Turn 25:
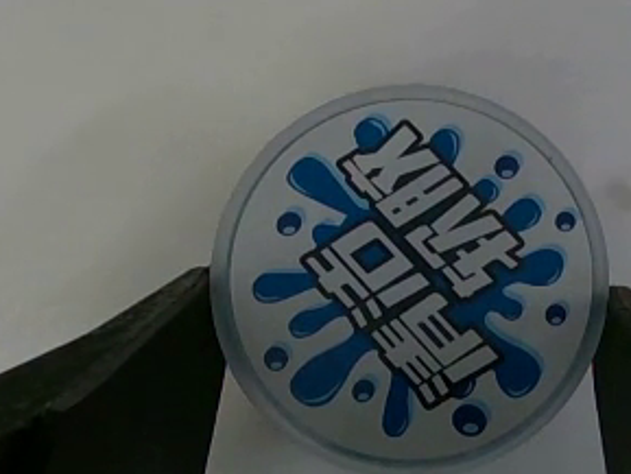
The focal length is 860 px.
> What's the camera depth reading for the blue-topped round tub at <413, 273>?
Roughly 137 millimeters.
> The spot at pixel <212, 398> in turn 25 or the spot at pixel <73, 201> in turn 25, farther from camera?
The spot at pixel <73, 201> in turn 25 is the more distant one.
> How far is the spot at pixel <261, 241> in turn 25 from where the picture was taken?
Its depth is about 139 millimeters.
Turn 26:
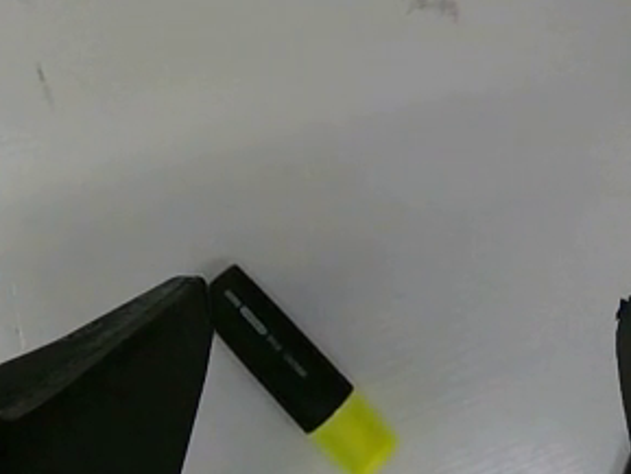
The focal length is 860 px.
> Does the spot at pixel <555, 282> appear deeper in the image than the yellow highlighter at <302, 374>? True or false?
True.
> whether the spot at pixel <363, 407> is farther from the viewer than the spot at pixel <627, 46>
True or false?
False.
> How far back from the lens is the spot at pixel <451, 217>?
The spot at pixel <451, 217> sits about 396 millimeters away.
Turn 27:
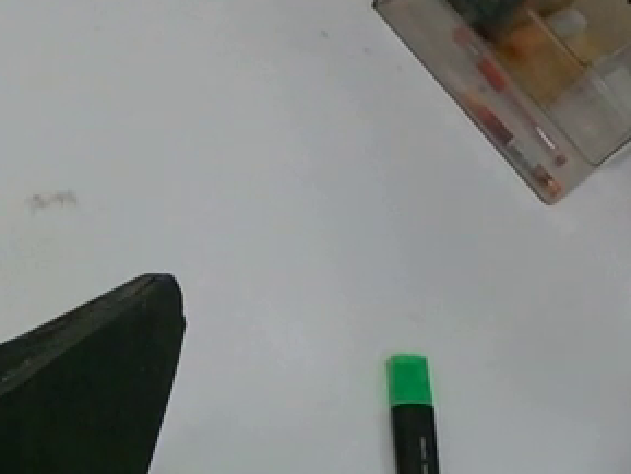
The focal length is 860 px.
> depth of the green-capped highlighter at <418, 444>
It's about 496 millimeters away.
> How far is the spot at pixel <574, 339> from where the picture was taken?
Roughly 611 millimeters from the viewpoint.
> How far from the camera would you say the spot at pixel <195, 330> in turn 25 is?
Looks like 134 millimeters.
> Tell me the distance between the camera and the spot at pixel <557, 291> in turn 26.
Somewhere near 413 millimeters.
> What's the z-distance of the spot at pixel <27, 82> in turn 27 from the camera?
Around 533 millimeters.
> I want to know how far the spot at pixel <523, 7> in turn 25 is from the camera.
Close to 219 millimeters.
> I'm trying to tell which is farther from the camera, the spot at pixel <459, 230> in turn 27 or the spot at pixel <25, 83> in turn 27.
Looks like the spot at pixel <459, 230> in turn 27.
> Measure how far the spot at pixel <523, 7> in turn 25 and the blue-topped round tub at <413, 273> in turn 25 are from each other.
Looks like 112 millimeters.
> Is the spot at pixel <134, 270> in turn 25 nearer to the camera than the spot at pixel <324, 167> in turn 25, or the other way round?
The spot at pixel <324, 167> in turn 25 is nearer.
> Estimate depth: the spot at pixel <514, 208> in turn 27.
Close to 655 millimeters.
